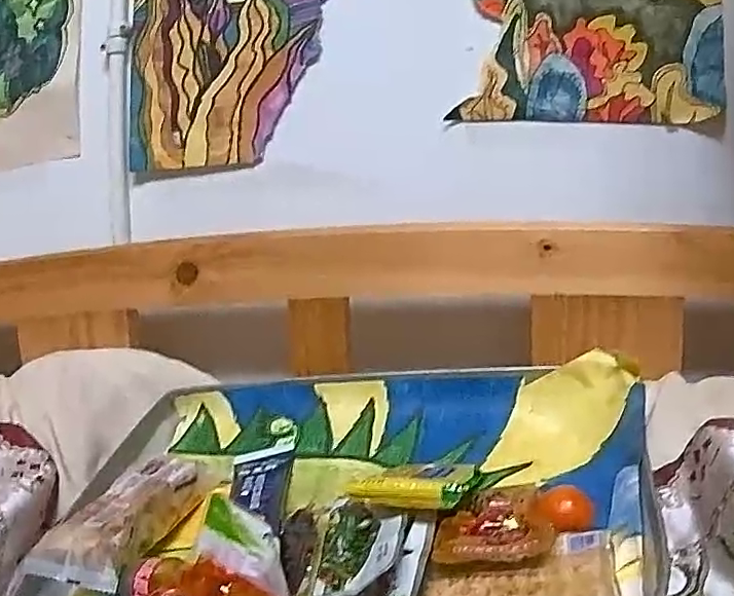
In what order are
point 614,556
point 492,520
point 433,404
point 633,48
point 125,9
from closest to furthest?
point 614,556, point 492,520, point 433,404, point 633,48, point 125,9

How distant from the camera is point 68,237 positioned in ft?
2.326

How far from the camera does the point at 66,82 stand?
0.691 meters

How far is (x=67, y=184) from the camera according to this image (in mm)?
704

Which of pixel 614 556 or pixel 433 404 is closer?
pixel 614 556

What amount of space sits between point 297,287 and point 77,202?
0.260 metres

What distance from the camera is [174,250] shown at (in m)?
0.622

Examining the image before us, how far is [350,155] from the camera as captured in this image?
66.0 cm

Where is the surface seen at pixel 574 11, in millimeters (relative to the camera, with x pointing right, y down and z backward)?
(168, -252, -614)

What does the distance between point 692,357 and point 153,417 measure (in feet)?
1.388

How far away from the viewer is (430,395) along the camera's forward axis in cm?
54.9

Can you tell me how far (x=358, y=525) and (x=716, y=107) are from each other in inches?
18.36

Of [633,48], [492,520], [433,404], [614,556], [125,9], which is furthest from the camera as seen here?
[125,9]

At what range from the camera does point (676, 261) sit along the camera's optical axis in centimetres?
55.3

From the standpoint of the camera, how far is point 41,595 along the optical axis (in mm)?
403

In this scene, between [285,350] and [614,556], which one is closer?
[614,556]

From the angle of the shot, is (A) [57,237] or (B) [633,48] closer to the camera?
(B) [633,48]

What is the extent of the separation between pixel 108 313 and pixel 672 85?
51.5cm

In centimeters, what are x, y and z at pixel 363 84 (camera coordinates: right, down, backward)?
(-0.6, -18.6, -65.2)

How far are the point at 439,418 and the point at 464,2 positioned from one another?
35.8 centimetres

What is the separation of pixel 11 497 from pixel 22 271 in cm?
24.6

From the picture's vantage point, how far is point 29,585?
40.0cm

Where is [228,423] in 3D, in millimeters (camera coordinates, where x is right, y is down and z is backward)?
(-107, 94, -580)
